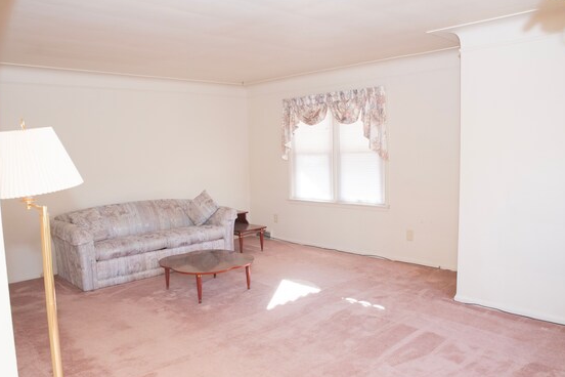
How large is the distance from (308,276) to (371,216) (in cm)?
128

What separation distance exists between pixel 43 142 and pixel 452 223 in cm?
436

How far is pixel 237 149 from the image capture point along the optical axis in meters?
7.11

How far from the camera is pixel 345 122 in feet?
18.8

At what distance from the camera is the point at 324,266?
530cm

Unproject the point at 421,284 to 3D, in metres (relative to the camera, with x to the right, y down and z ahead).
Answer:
(1.41, 0.98, 4.57)

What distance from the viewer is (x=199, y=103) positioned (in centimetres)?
651

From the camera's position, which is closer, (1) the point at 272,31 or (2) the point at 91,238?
(1) the point at 272,31

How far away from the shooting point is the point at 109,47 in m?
4.07

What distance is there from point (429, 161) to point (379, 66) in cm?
130

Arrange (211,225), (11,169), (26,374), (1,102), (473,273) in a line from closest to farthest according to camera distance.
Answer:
(11,169), (26,374), (473,273), (1,102), (211,225)

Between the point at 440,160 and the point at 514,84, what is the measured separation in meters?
1.45

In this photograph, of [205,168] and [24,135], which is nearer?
[24,135]

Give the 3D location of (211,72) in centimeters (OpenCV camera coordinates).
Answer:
(-89, -145, 556)

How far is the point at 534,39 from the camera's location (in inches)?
140

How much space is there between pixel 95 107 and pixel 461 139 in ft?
13.8

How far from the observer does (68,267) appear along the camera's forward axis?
4.81 metres

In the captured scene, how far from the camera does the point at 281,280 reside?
15.7ft

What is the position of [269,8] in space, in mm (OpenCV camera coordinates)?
(-90, -1236, 3083)

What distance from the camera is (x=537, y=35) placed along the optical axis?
353 cm

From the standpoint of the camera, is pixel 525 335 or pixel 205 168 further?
pixel 205 168

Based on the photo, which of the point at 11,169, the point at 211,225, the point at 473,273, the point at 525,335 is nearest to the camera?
the point at 11,169

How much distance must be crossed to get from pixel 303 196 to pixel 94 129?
9.81 feet
